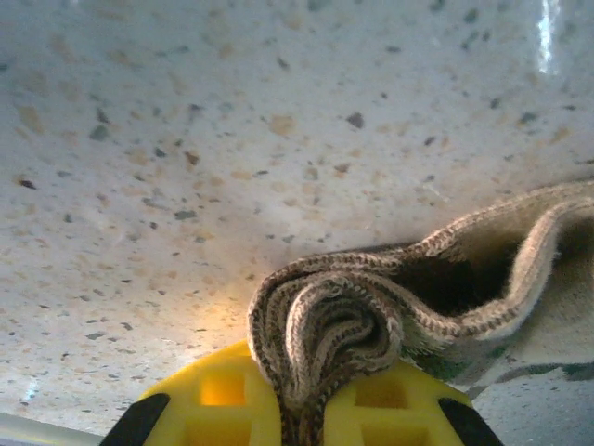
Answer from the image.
Q1. Quick one: depth of point 149,261, in centimetres? Format: JSON
A1. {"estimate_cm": 7.6}

Q2. At what distance from the camera does point 225,187 appear, in centimetres? Format: JSON
A2. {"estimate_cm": 6.3}

Q3. Point 372,238: less than 4.1 centimetres from camera? Format: JSON
A3. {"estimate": false}

Q4. is point 308,251 nearer to camera compared to point 145,75
Format: JSON
A4. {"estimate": false}

Q5. How far from point 149,261 is point 372,238, in centimetres? Format: JSON
A5. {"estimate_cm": 4.7}

